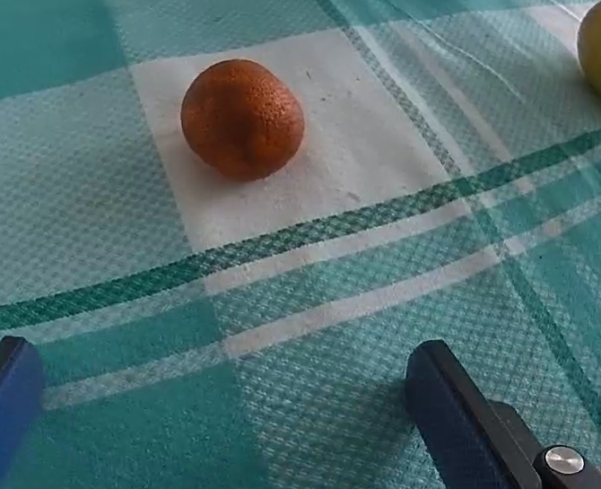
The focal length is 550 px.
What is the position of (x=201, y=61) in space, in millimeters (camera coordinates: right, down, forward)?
(-32, -60, 173)

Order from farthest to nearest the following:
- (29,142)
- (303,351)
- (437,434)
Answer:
1. (29,142)
2. (303,351)
3. (437,434)

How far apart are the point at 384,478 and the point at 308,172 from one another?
0.272ft

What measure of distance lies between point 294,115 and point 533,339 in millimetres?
84

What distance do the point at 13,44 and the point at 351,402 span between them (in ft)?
0.535

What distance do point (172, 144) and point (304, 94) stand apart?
0.046 m

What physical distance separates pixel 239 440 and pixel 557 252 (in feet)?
0.334

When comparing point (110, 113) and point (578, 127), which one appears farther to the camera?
point (578, 127)

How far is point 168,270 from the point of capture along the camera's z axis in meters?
0.131

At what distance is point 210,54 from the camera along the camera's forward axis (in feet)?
0.576

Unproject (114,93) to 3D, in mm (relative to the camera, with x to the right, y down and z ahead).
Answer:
(-57, -47, 160)

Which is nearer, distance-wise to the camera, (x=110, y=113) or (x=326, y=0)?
(x=110, y=113)

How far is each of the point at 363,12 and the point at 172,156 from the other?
0.103 metres

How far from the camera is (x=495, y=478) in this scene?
7.8cm

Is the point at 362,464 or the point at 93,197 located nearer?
the point at 362,464

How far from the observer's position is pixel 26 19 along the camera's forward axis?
0.178 metres

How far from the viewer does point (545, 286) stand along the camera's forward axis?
0.142 metres

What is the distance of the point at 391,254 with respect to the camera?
0.141m

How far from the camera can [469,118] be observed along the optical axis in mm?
175

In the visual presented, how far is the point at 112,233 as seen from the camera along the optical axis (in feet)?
0.441

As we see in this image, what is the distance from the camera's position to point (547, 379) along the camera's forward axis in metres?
0.127

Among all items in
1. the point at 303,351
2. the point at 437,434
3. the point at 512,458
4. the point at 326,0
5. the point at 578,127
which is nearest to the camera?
the point at 512,458

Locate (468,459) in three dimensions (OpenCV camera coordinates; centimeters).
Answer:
(3.0, 3.7, 8.8)
